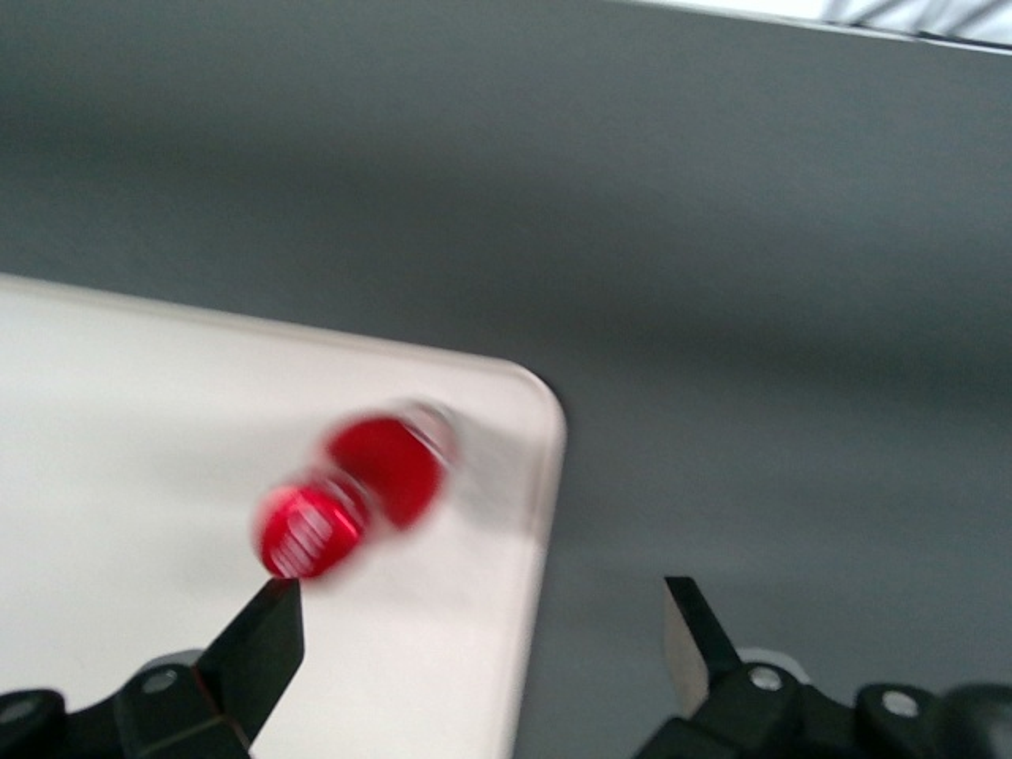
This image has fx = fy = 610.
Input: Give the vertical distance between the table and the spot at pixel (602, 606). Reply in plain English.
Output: It's 0.0 inches up.
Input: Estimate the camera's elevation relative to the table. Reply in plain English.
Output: The camera is at 13.8 inches.
